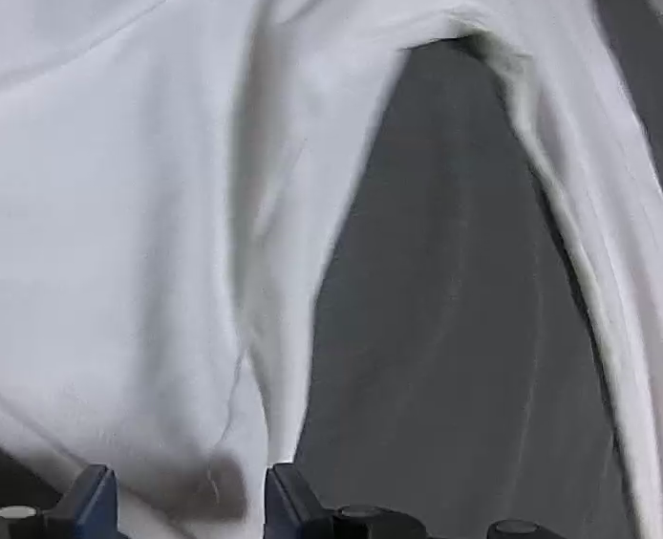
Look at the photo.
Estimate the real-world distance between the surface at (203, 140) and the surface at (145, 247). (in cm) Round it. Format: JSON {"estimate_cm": 3}
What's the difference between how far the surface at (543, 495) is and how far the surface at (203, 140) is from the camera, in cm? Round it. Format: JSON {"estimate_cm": 6}
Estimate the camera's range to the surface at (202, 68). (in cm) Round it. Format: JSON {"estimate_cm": 19}
